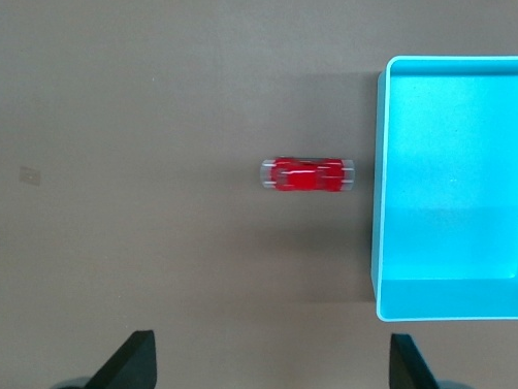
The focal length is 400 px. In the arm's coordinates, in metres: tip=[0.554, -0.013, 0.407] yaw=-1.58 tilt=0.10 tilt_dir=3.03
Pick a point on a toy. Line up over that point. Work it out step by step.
Toy: pixel (306, 173)
Spot straight below the gripper: (294, 183)
Gap right in the image: about 0.017 m
Gap up in the image: about 0.013 m
Image right, in the arm's axes = (cos(yaw), sin(yaw)) = (cos(-1.58), sin(-1.58)) = (-0.009, -1.000)
Image up, in the arm's axes = (-sin(yaw), cos(yaw)) = (1.000, -0.009)
Move = gap right * image right + gap up * image up = 0.017 * (-0.009, -1.000) + 0.013 * (1.000, -0.009) = (0.013, -0.017) m
Target = tip + move = (0.554, -0.013) + (0.013, -0.017) = (0.567, -0.030) m
Distance to move = sqrt(0.013^2 + (-0.017)^2) = 0.021 m
Lined up before the move (within 0.02 m)? 0.021 >= 0.02, so no
